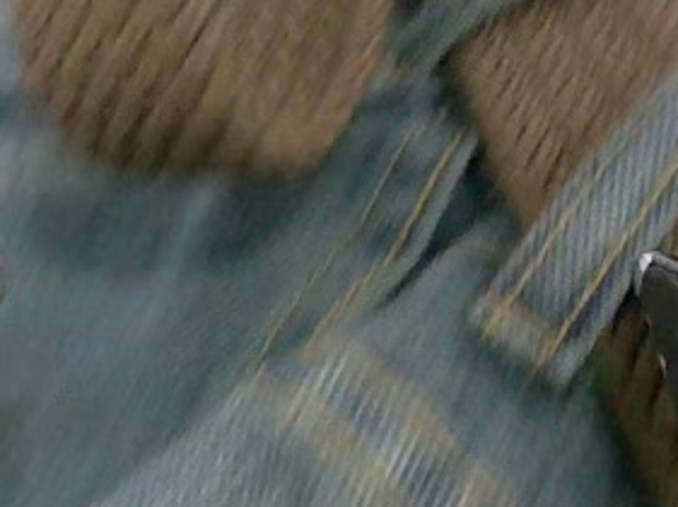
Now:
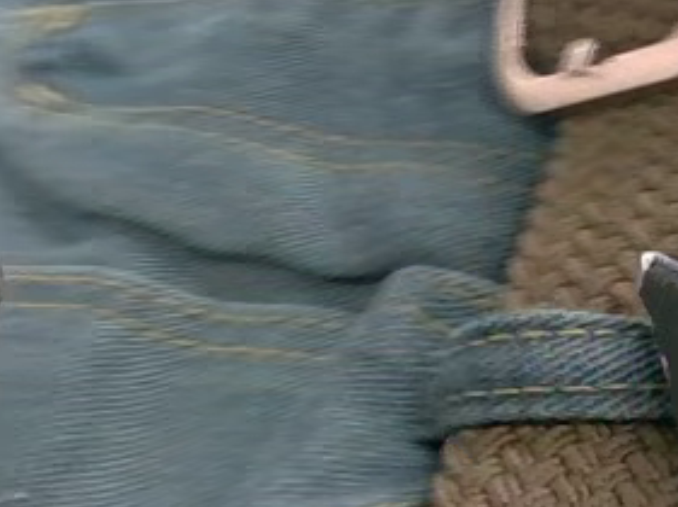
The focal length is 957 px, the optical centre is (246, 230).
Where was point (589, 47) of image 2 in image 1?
moved
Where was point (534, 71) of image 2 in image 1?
moved
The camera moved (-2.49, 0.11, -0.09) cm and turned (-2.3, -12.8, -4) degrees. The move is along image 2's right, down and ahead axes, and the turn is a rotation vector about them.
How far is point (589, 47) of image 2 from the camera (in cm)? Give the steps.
Match in image 1: it moved, so can't triangulate
Estimated depth ≈ 13.9 cm
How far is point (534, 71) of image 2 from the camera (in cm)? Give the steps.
Match in image 1: it moved, so can't triangulate
Estimated depth ≈ 14.8 cm
